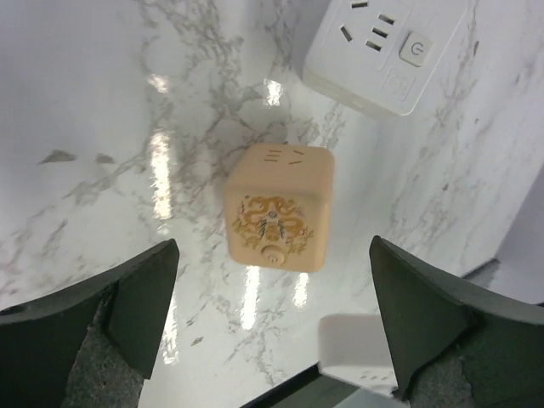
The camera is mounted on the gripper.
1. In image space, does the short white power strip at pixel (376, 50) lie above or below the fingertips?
above
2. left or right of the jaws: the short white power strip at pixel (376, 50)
right
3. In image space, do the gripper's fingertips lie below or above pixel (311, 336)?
above
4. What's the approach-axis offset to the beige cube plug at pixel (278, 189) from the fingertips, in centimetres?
3.1 centimetres
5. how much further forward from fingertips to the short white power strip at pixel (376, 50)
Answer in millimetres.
75 millimetres
